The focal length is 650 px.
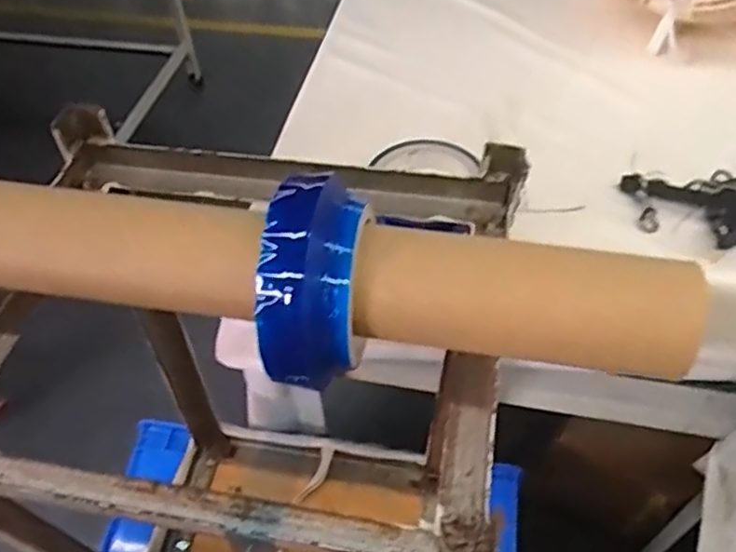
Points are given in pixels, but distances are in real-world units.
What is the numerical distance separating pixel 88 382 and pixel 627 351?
4.544 feet

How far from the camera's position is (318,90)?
0.653m

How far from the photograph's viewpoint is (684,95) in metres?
0.639

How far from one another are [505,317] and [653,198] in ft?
0.855

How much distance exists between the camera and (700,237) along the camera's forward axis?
51.4 cm

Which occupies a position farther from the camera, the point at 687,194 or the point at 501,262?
the point at 687,194

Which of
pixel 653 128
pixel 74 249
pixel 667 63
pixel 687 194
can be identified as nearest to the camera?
pixel 74 249

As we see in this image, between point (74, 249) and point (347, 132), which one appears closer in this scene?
point (74, 249)

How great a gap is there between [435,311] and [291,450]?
1.857 feet

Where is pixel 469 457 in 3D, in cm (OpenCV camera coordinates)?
(5.5, 9.9, 34.9)

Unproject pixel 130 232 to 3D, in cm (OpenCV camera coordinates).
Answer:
(-13.9, -2.5, 37.9)

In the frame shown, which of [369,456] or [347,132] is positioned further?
[369,456]

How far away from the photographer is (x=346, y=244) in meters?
0.336

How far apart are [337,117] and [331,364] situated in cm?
35.2

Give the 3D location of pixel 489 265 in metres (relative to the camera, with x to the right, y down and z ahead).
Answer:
(0.062, -0.005, 0.334)

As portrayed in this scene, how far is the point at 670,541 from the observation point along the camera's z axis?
2.892 feet

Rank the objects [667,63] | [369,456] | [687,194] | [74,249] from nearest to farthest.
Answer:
[74,249] < [687,194] < [667,63] < [369,456]

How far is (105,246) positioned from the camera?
0.373 metres

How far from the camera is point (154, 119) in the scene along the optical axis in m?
1.940

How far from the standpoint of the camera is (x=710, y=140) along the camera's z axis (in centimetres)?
60.2

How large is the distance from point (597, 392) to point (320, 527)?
44.8 centimetres

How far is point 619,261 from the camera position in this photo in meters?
0.328

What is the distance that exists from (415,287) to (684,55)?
514 mm
